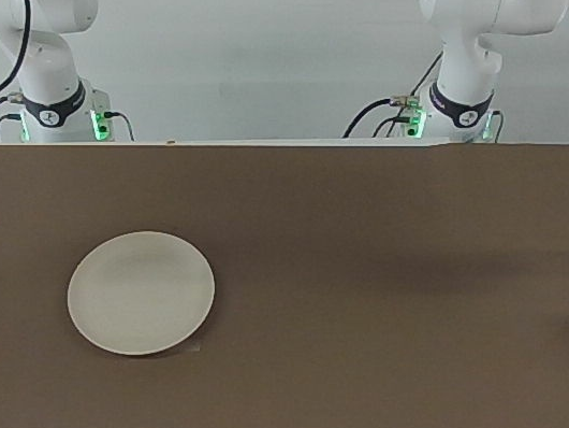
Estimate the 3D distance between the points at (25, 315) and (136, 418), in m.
0.253
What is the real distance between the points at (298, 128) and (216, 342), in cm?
119.9
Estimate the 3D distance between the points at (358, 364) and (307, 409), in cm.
10.8
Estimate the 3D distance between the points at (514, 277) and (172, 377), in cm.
57.5
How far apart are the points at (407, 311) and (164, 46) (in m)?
1.116
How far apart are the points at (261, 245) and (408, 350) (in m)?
0.297
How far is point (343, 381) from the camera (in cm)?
96.8
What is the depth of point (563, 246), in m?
1.112
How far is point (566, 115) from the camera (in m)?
2.046
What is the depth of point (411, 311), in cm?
104.1
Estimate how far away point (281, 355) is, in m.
0.992
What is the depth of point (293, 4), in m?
1.700
